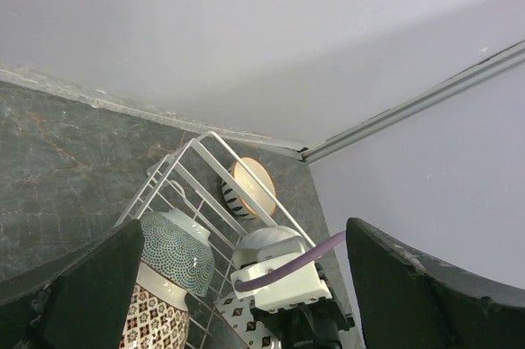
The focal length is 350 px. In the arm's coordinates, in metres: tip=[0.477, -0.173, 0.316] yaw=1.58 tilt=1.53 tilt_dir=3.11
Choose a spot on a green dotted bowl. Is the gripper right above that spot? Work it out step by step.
Green dotted bowl: at (175, 252)
Going straight down, the gripper lands at: (6, 336)
Gap right in the picture ≈ 0.081 m
Gap up in the picture ≈ 0.066 m
Picture right, in the arm's axes = (cos(yaw), sin(yaw)) = (cos(1.58), sin(1.58)) = (-0.009, 1.000)
Picture up, in the arm's axes = (-sin(yaw), cos(yaw)) = (-1.000, -0.009)
Move = gap right × picture right + gap up × picture up = 0.081 × (-0.009, 1.000) + 0.066 × (-1.000, -0.009) = (-0.067, 0.080) m
New position = tip + move = (0.477, -0.173) + (-0.067, 0.080) = (0.410, -0.093) m
Length of the move = √((-0.067)² + 0.080²) = 0.104 m
Lined up (within 0.02 m)? 0.104 ≥ 0.02, so no
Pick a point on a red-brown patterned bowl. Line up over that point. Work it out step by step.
Red-brown patterned bowl: at (154, 324)
Going straight down, the gripper lands at: (6, 336)
Gap right in the picture ≈ 0.067 m
Gap up in the picture ≈ -0.001 m
Picture right, in the arm's axes = (cos(yaw), sin(yaw)) = (cos(1.58), sin(1.58)) = (-0.009, 1.000)
Picture up, in the arm's axes = (-sin(yaw), cos(yaw)) = (-1.000, -0.009)
Move = gap right × picture right + gap up × picture up = 0.067 × (-0.009, 1.000) + (-0.001) × (-1.000, -0.009) = (0.000, 0.067) m
New position = tip + move = (0.477, -0.173) + (0.000, 0.067) = (0.477, -0.106) m
Length of the move = √(0.000² + 0.067²) = 0.067 m
Lined up to begin with (within 0.02 m)? 0.067 ≥ 0.02, so no
